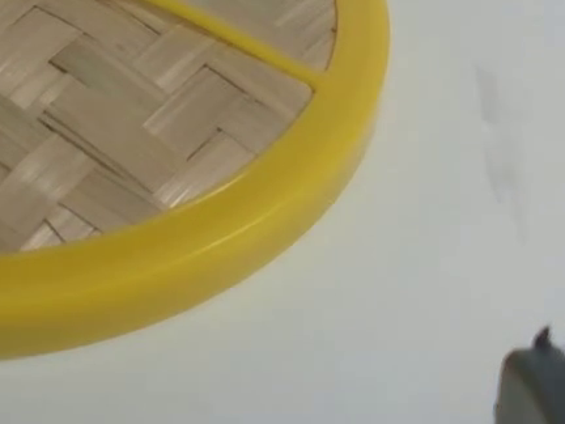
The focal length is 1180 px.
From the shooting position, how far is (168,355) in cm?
27.4

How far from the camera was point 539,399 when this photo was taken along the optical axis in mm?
103

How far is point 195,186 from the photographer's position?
0.906 feet

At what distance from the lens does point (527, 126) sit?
1.088 feet

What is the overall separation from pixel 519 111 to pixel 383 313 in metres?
0.082

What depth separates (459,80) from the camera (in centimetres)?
34.4

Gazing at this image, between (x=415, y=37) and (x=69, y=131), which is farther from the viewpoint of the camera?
(x=415, y=37)

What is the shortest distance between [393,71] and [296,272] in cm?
8.1

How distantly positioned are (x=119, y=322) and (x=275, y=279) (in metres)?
0.041

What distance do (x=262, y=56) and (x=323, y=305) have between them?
0.221ft

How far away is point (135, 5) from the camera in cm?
31.1

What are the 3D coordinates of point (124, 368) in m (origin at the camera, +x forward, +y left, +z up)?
(0.271, 0.036, -0.036)

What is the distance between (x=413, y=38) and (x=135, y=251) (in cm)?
13.1

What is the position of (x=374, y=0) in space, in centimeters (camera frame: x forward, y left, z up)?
(33.4, -2.5, 5.9)

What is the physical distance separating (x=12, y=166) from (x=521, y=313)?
0.123 meters

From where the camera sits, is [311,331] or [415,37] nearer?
[311,331]

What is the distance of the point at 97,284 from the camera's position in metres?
0.260

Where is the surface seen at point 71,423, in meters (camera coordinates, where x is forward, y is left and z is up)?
(0.261, 0.046, -0.047)

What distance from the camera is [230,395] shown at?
0.879ft

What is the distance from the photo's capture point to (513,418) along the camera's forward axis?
10.4 cm
